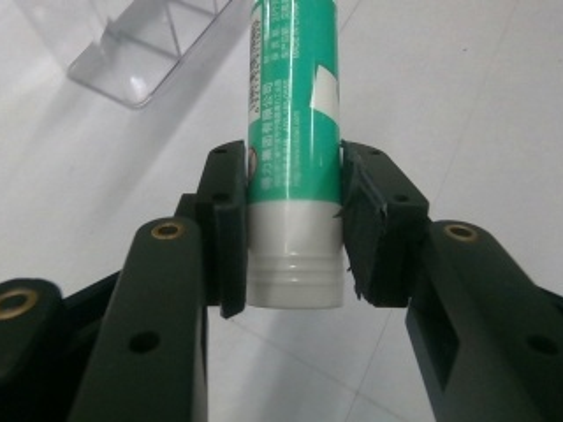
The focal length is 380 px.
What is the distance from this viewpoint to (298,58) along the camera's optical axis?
0.091 metres

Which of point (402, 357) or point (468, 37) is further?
point (468, 37)

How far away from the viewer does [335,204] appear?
0.297 feet

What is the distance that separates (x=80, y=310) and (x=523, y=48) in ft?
0.918

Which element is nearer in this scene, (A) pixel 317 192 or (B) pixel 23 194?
(A) pixel 317 192

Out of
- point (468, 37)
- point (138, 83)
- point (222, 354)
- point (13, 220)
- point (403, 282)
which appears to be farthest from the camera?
point (468, 37)

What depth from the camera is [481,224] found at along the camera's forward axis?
19.1 centimetres

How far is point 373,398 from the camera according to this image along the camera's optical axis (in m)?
0.158

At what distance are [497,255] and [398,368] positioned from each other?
0.108 meters

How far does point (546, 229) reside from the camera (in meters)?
0.191

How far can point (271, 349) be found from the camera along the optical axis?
0.164 m

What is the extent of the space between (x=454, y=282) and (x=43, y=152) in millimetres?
213

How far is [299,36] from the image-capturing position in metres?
0.092

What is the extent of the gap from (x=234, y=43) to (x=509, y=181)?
0.175 meters

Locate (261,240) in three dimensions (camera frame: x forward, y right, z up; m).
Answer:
(0.086, -0.005, -0.007)

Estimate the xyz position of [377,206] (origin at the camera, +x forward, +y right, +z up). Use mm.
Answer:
(79, 20, 1)

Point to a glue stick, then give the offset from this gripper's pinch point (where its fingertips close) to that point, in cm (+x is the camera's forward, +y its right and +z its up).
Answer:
(292, 130), offset (-2.0, 0.2, 1.4)

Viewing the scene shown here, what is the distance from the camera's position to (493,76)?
9.05 inches
